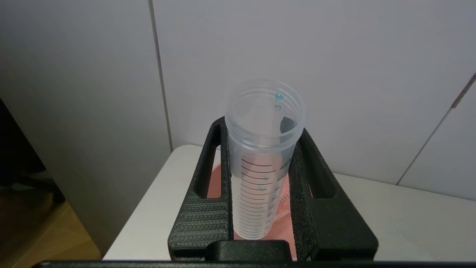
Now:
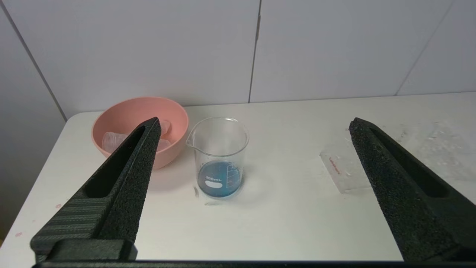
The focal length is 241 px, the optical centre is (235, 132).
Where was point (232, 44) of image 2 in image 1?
[409, 107]
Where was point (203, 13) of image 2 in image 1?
[386, 60]
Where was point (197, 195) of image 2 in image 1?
out of view
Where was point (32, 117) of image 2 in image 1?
[142, 137]
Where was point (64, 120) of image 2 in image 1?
[170, 149]
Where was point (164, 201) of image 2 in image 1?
out of view
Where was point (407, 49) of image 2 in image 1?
out of view
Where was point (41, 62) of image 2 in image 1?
[168, 86]
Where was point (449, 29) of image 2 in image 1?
out of view
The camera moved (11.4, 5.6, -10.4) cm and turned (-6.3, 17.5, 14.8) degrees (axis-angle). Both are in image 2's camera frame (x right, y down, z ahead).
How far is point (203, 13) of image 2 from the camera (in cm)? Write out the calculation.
Same point in image 1: (386, 60)
Lens distortion: small
Without the rotation = (386, 60) rotated by (6.3, -17.5, -14.8) degrees = (279, 16)
Shift in x = 279 - 203 = 76 px
Pixels from centre = 279 - 235 = 44 px
Depth = (focal length * move right - pixels from centre * move ahead) / shift = (241 * 11.4 - 44 * (-10.4)) / 76 = (2747.4 - (-457.6)) / 76 = 3205 / 76 = 42.2 cm
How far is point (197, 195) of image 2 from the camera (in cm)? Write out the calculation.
Same point in image 1: out of view, so can't triangulate
Depth ≈ 38.6 cm
